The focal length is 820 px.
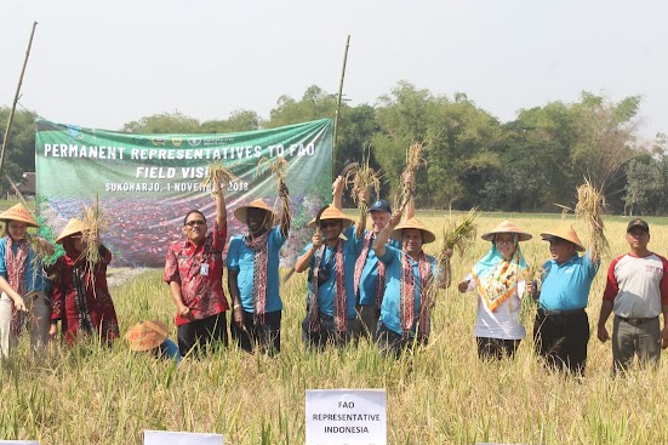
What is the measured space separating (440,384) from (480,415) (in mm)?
613

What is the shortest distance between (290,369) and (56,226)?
23.5 feet

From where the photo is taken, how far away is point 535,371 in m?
4.85

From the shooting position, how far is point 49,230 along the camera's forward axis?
10.4 meters

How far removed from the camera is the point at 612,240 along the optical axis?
2138cm

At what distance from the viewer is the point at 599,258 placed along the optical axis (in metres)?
5.09

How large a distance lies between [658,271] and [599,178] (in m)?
60.3

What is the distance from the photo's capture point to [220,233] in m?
5.58

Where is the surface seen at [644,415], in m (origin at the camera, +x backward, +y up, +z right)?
(-4.06, -0.96, 1.54)

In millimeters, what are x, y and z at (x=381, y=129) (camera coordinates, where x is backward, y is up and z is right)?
(-72659, 8275, 4192)

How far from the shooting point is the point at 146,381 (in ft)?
15.0

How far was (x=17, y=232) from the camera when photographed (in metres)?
5.61

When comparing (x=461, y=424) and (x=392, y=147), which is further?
(x=392, y=147)

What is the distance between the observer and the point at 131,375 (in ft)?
14.9

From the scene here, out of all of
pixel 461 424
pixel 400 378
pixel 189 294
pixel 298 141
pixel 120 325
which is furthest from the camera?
pixel 298 141

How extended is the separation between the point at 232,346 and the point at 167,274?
26.1 inches

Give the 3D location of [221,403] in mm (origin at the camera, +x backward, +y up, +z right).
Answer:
(-3975, -877, -548)

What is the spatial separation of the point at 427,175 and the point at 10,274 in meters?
47.2

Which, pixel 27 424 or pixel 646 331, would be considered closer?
pixel 27 424

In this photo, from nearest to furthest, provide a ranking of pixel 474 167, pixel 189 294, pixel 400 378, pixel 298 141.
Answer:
pixel 400 378 → pixel 189 294 → pixel 298 141 → pixel 474 167

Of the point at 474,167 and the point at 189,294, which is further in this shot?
the point at 474,167

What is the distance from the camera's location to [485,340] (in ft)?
17.5

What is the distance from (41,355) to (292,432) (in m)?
2.34
